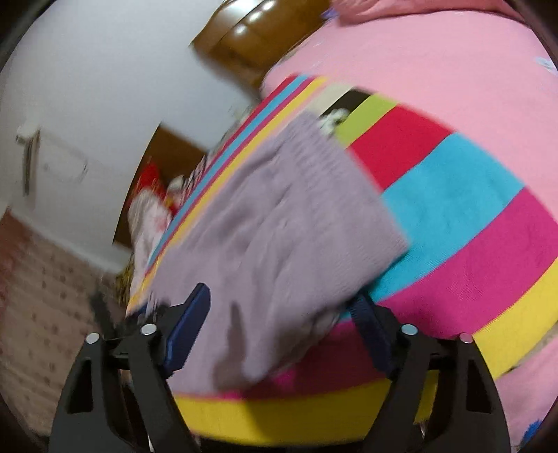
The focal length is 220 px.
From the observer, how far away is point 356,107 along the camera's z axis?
200 mm

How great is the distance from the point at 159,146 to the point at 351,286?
1829 millimetres

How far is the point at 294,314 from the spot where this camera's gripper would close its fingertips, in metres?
0.021

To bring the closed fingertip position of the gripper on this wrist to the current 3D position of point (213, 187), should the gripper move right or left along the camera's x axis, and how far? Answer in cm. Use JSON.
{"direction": "left", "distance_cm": 13.9}

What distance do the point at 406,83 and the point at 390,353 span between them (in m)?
0.367

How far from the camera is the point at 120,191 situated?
1.637m

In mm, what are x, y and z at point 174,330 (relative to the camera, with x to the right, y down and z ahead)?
(-43, 40, 73)

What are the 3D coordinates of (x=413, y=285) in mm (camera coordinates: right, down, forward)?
(71, 29, 98)

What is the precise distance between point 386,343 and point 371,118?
0.639 feet

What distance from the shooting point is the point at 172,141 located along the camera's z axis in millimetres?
1468

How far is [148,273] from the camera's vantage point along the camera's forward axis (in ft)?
2.235

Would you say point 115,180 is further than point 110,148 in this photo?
Yes

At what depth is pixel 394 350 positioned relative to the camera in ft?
0.205

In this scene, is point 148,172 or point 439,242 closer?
point 439,242

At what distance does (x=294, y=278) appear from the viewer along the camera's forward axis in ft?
0.485

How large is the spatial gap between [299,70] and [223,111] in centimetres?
92.8

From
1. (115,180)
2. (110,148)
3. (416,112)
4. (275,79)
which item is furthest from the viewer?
(115,180)

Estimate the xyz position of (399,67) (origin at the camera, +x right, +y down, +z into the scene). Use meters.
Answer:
(0.216, -0.299, 0.263)

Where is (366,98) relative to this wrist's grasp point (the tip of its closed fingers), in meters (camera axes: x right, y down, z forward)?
(0.095, -0.185, 0.066)

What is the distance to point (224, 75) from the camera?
1.231m

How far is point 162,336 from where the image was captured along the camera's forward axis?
7.0cm

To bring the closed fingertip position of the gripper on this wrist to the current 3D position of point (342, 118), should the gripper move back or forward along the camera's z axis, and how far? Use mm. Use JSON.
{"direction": "forward", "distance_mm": 78}

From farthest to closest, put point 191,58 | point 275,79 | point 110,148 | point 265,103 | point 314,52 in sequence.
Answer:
point 110,148 → point 191,58 → point 275,79 → point 314,52 → point 265,103

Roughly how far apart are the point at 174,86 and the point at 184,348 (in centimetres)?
173.6

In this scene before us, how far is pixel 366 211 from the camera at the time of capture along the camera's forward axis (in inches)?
5.17

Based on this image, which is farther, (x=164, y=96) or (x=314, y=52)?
(x=164, y=96)

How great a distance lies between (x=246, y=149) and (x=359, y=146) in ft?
0.824
